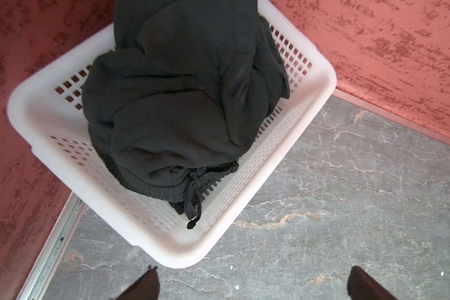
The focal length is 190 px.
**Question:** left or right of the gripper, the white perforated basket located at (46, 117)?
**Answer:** left

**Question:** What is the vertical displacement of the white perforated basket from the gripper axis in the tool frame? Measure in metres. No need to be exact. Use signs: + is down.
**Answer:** -0.04

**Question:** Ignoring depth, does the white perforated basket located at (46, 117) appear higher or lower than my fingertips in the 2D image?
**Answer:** higher

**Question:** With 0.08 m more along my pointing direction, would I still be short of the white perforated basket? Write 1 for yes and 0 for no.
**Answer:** 1

